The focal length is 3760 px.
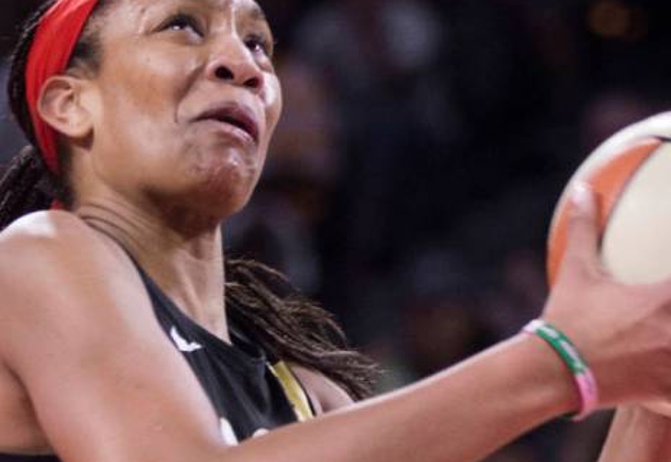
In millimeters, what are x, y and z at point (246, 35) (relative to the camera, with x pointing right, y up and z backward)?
(-133, 293, -5636)

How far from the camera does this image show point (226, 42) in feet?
18.0

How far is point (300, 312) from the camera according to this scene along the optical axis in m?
6.34

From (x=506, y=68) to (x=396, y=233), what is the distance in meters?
1.39

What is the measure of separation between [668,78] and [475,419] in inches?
620

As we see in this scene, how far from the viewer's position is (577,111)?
65.6ft

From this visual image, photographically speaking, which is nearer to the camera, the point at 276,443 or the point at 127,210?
the point at 276,443

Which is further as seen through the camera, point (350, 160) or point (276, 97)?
point (350, 160)

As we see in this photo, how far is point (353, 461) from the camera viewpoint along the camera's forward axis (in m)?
4.28

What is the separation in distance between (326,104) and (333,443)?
47.4ft

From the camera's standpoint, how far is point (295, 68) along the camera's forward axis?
18653mm

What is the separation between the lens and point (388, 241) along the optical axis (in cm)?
1898

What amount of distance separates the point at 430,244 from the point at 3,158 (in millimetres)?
2501

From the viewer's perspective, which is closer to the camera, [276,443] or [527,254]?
[276,443]

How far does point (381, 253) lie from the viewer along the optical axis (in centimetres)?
1885

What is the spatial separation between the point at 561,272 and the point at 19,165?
1.78 m

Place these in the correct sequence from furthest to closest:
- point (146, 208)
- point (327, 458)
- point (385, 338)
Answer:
point (385, 338), point (146, 208), point (327, 458)

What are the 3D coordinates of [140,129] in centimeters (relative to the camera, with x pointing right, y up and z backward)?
(-28, 15, -540)

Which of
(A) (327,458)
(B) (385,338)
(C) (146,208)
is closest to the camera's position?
(A) (327,458)

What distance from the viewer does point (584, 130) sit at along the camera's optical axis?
19.3m

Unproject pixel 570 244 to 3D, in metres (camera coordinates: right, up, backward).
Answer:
(0.27, -0.02, -4.40)

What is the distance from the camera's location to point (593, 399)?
4.27 metres

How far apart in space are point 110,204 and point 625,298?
141 centimetres
